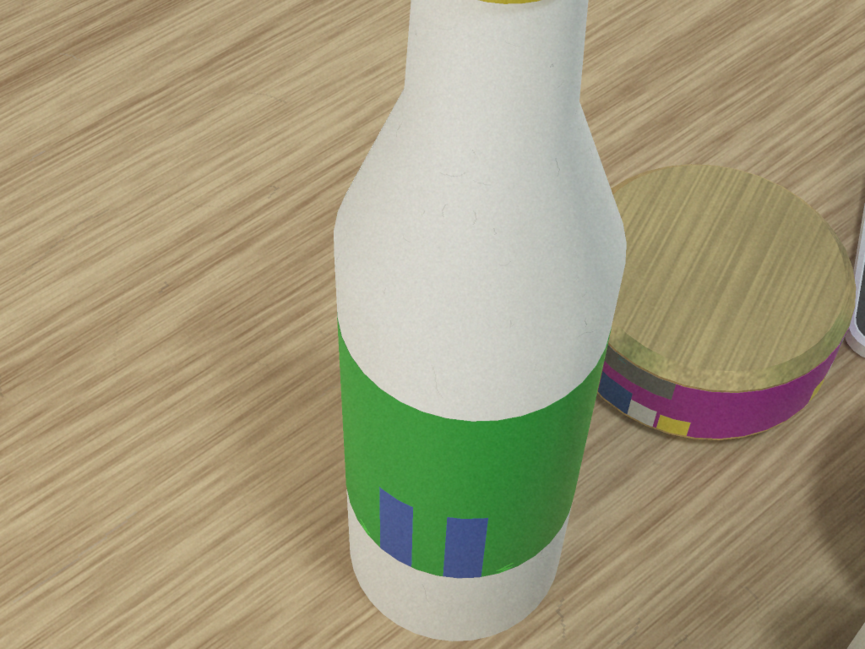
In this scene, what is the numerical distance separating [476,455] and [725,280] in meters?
0.142

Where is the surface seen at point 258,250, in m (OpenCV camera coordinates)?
(-0.057, -0.024, 0.460)

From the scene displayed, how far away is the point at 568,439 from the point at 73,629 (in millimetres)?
157

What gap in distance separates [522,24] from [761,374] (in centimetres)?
20.0

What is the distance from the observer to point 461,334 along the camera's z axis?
26.8cm

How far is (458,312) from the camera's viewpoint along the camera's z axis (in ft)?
0.870

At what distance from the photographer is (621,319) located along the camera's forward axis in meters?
0.404

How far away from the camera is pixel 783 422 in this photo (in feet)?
1.399

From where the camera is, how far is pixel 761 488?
1.355 feet

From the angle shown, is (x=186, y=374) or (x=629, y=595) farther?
(x=186, y=374)

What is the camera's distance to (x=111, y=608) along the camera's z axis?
38.6cm

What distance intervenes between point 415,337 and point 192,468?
0.528 ft

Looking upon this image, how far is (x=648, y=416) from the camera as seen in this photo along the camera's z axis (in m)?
0.415

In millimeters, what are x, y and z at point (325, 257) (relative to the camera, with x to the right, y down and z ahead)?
(-35, -22, 459)

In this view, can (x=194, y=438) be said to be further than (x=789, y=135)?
No

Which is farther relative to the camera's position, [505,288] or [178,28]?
[178,28]

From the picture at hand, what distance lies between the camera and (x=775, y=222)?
426 millimetres
